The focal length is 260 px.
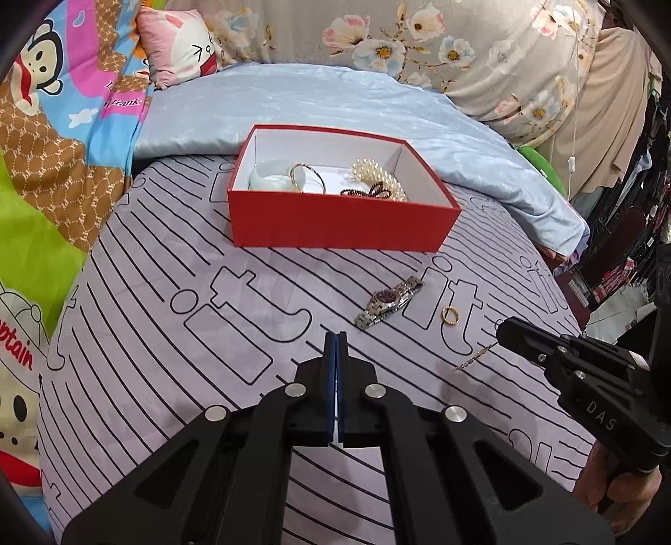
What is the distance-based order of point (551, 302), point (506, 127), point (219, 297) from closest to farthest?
point (219, 297) → point (551, 302) → point (506, 127)

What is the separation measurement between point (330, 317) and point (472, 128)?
0.990 metres

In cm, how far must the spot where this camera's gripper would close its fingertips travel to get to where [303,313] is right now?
8.3

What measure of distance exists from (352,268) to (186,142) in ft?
1.035

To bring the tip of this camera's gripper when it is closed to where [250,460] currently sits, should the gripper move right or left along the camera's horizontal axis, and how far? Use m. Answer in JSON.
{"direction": "left", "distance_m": 0.021}

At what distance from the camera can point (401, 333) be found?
21.4 cm

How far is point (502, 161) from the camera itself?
576 mm

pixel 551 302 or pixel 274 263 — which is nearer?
pixel 274 263

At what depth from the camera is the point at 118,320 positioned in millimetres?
160

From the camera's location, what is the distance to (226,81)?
565 mm

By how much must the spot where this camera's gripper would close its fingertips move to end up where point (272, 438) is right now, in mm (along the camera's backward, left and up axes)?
(71, 17, -11)

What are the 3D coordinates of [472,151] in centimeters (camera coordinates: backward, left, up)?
(-53.2, -34.4, 30.5)

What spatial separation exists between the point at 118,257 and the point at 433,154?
0.507 metres

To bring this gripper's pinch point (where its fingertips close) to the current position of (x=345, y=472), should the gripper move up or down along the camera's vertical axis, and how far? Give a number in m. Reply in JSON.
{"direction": "down", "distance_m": 0.101}

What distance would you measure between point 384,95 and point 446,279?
75.6cm

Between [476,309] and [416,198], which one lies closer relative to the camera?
[476,309]

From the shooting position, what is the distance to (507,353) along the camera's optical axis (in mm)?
216

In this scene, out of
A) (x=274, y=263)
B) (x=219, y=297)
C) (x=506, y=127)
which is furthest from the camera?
(x=506, y=127)

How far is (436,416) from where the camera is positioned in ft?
0.233

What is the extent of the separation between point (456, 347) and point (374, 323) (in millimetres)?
84

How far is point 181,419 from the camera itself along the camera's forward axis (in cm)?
13.4

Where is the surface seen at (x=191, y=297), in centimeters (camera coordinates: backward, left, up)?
(-19.4, 12.3, -2.1)

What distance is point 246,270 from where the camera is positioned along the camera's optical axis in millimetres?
225

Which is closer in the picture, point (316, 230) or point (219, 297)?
point (219, 297)

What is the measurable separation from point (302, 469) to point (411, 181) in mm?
358

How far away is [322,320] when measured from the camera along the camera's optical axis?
0.684 ft

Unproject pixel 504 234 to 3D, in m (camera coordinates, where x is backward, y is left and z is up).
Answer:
(-0.351, -0.273, 0.060)
